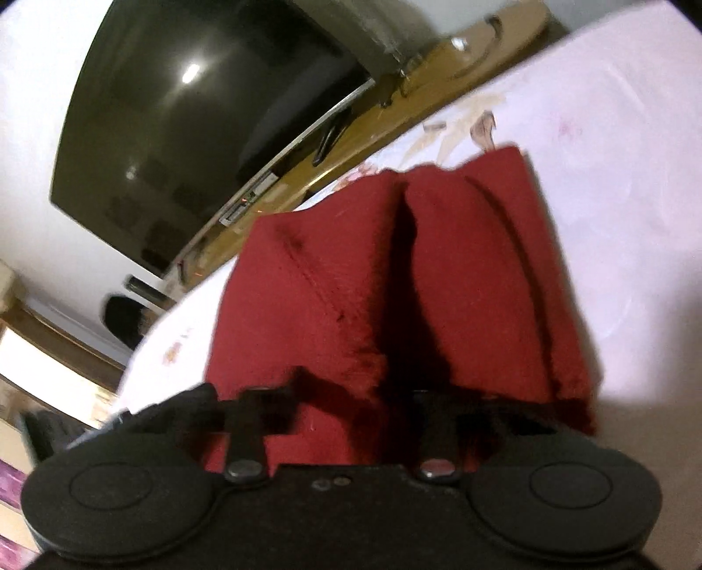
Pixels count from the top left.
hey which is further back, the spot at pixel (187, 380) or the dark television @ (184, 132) The dark television @ (184, 132).
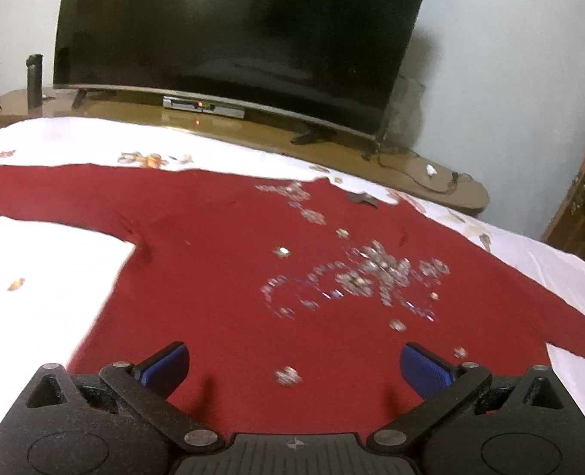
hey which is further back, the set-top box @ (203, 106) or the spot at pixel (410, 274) The set-top box @ (203, 106).
